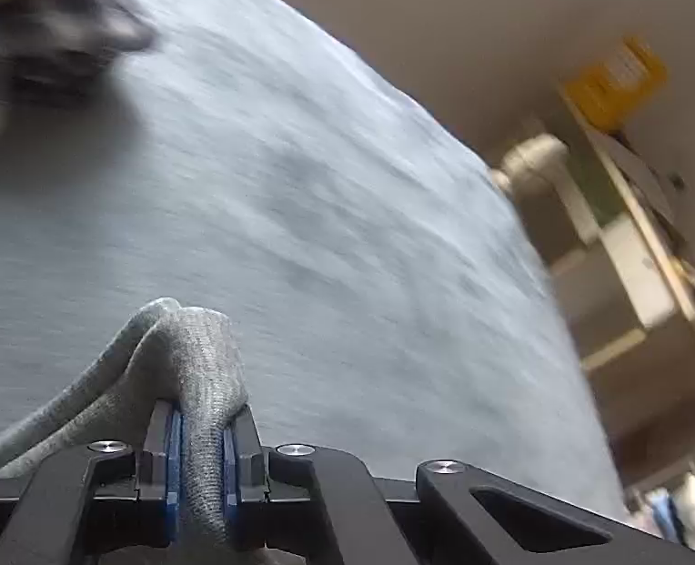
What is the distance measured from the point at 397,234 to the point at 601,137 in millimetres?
1185

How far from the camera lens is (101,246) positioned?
0.397 m

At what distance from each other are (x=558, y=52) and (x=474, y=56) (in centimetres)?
24.8

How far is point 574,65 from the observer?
179.3 cm

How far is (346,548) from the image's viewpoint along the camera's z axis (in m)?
0.075

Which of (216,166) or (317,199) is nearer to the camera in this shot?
(216,166)

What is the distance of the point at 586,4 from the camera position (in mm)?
1654

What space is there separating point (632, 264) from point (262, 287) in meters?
1.251

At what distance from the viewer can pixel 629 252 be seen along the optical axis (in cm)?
153.0

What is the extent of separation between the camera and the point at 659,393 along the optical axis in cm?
165.4

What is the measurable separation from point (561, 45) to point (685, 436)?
3.520 feet

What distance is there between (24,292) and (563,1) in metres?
1.683

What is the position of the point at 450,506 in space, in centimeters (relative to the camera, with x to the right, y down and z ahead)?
(1.4, 2.8, 8.5)

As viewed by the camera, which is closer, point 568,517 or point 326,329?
point 568,517

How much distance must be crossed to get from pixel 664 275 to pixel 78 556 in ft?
5.117

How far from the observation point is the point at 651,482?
162.1cm

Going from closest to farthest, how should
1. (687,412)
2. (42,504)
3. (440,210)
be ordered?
1. (42,504)
2. (440,210)
3. (687,412)

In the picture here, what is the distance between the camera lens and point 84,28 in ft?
1.313

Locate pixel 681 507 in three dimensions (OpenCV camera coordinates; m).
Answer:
(0.340, 0.217, 0.599)

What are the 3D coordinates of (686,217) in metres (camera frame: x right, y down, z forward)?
(1.012, -0.177, 1.850)

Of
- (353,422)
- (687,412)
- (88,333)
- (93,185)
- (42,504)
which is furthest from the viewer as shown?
(687,412)

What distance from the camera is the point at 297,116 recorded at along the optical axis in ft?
2.363

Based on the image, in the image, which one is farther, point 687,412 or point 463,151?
point 687,412
